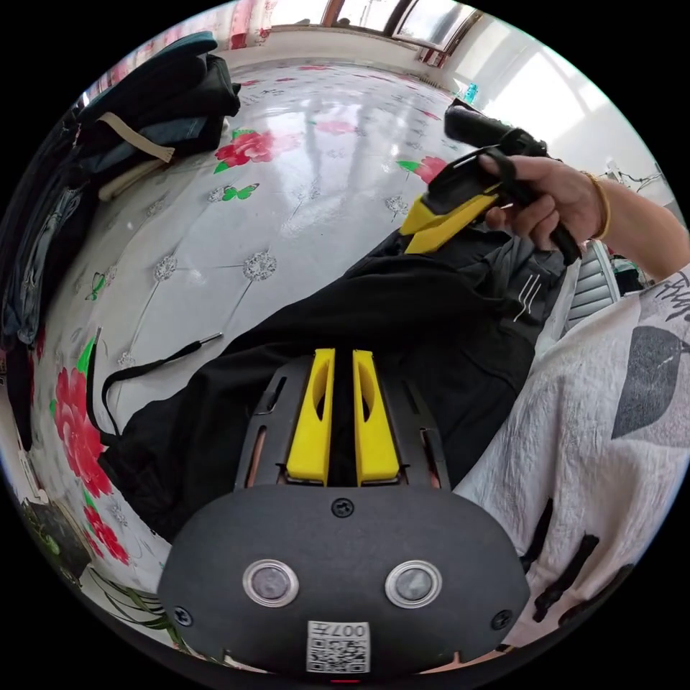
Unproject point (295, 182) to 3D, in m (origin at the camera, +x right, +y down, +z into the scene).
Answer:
(-0.086, -0.280, 0.262)

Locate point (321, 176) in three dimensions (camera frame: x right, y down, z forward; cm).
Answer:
(-4.3, -30.0, 27.2)

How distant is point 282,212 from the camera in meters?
0.250

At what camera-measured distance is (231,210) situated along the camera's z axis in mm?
238

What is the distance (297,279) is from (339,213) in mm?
129

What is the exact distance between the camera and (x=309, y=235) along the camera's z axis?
0.251 meters

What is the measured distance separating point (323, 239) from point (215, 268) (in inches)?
5.93

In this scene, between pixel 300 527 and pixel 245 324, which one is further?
pixel 245 324

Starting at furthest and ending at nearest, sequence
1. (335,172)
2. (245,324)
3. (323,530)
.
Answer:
(335,172)
(245,324)
(323,530)

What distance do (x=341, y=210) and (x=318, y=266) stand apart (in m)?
0.109

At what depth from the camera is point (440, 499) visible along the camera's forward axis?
47 millimetres

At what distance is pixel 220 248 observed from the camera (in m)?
0.228

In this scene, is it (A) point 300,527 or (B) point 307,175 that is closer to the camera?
(A) point 300,527

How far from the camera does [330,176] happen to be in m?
0.275

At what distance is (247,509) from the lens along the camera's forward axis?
0.141 feet

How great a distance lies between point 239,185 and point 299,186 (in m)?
0.107

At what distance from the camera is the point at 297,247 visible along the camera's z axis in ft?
0.806

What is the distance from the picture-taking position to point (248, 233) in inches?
9.34

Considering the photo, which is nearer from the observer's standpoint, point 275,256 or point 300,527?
point 300,527

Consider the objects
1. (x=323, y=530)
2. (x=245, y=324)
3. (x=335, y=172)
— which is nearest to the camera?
(x=323, y=530)

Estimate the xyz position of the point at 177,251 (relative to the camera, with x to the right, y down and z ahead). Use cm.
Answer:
(-24.9, -14.5, 21.5)

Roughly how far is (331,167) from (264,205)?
152 mm

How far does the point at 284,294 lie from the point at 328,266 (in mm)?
68
